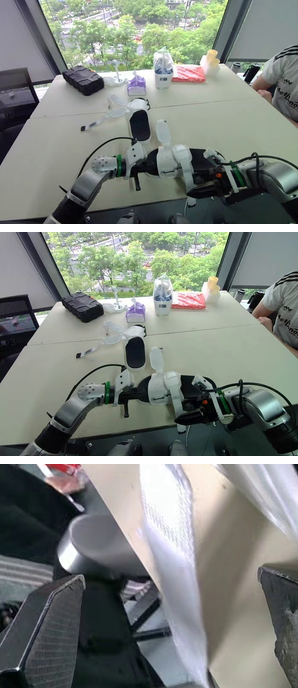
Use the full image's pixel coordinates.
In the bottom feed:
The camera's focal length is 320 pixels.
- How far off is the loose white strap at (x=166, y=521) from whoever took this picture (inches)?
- 3.6 in
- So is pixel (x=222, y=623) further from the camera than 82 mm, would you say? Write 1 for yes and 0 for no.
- 1
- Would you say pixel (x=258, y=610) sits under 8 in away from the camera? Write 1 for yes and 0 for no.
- 1
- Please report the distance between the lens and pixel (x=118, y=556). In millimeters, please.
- 376 mm
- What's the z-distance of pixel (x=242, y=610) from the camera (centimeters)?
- 11.1 cm
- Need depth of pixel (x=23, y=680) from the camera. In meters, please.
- 0.063 m
